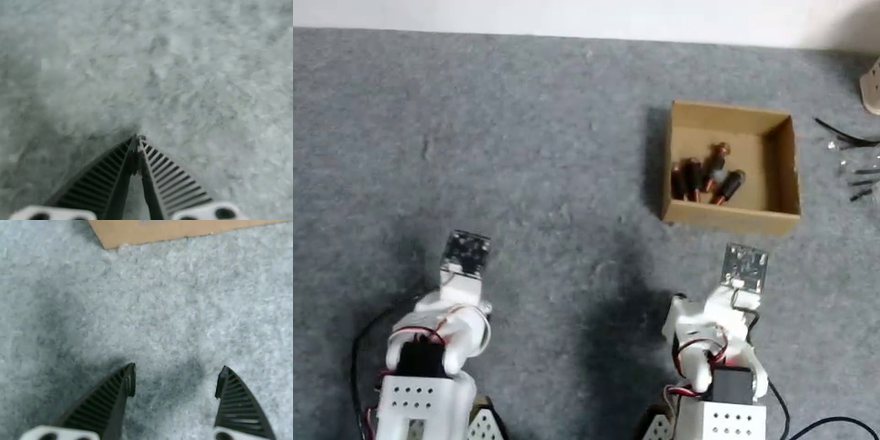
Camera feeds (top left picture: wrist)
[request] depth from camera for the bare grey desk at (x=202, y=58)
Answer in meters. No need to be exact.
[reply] 0.13 m
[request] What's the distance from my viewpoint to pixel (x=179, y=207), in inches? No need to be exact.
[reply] 3 in
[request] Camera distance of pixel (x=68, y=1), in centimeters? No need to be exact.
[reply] 14 cm
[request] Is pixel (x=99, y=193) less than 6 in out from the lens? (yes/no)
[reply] yes
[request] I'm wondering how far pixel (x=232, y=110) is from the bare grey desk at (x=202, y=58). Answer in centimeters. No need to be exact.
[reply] 3 cm
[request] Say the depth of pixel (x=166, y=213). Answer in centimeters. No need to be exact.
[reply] 8 cm
